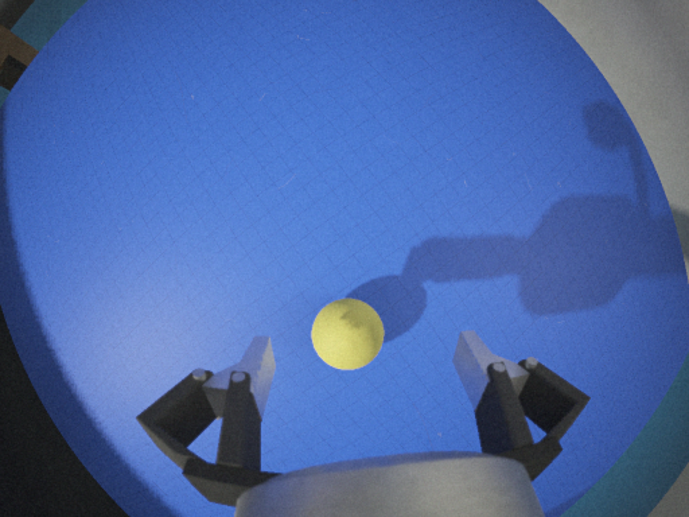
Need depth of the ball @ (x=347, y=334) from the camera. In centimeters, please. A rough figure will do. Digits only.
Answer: 15
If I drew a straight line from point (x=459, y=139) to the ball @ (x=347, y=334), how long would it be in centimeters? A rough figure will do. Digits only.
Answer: 16
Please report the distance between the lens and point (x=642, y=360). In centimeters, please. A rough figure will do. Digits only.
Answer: 19
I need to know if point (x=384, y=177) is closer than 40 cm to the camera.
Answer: yes
